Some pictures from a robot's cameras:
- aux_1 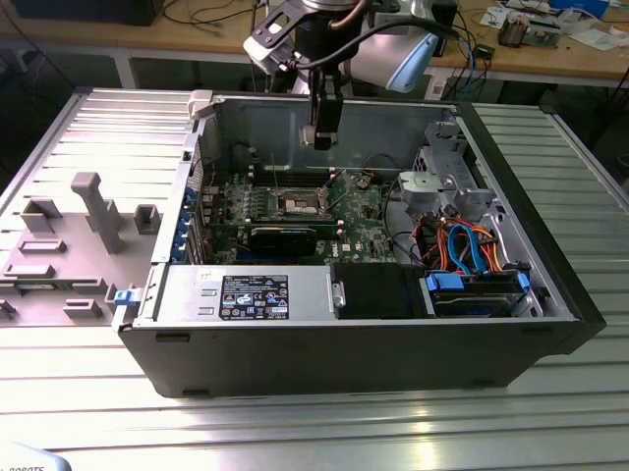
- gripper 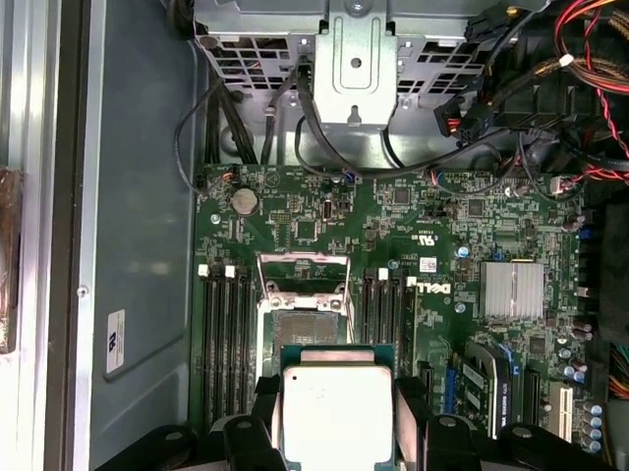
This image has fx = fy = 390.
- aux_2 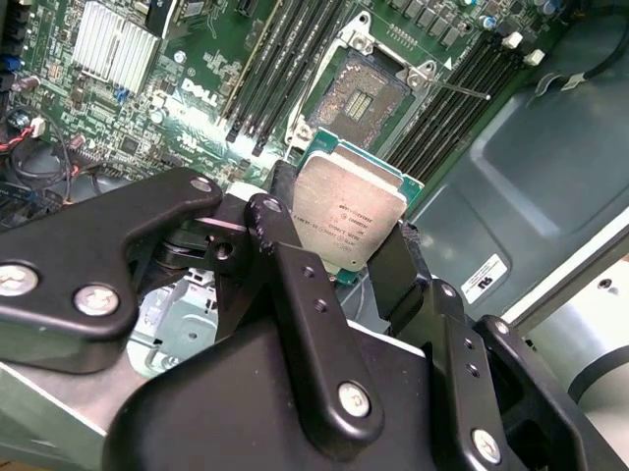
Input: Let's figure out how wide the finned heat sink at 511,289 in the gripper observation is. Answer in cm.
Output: 4.6
